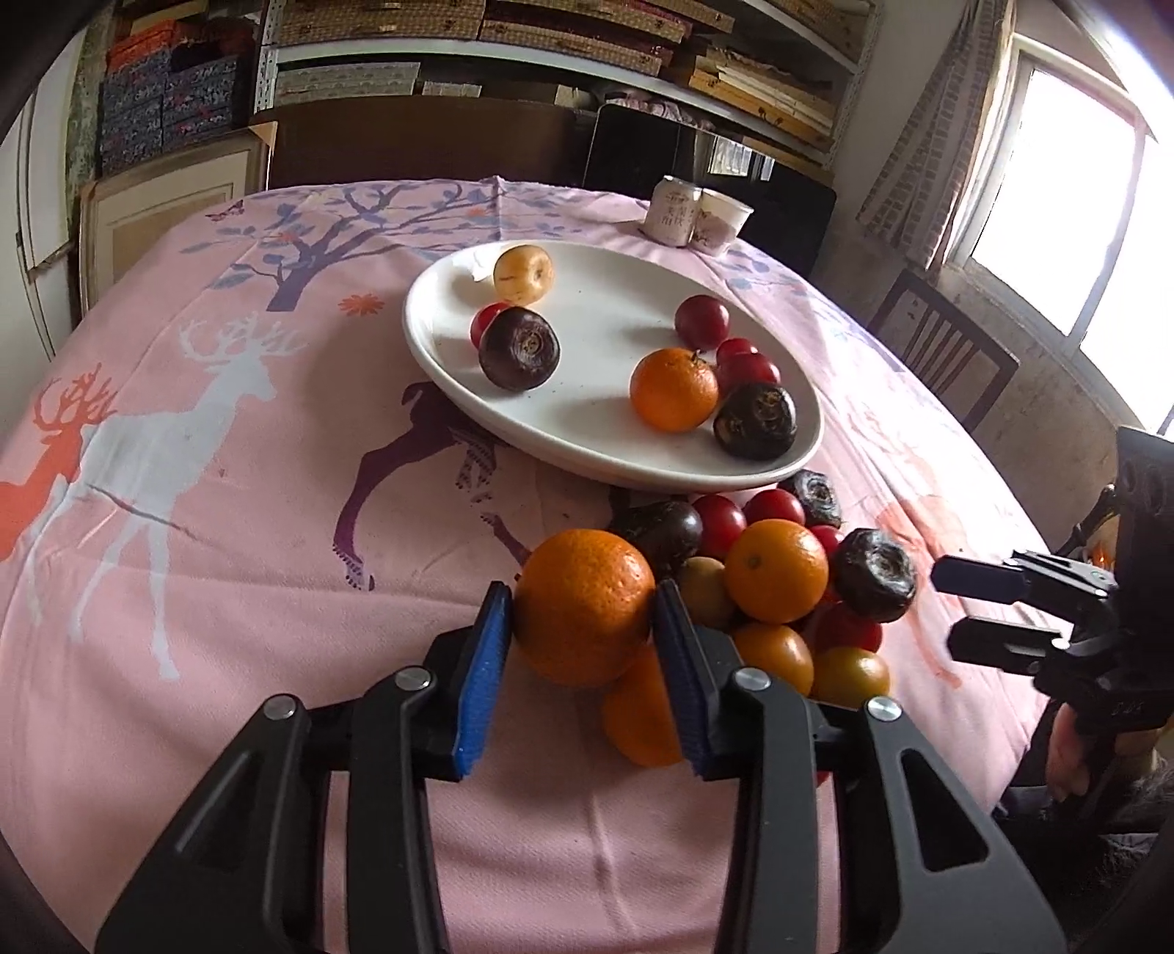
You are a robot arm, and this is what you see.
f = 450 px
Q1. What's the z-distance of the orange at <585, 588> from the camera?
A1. 112 millimetres

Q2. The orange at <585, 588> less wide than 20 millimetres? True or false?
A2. False

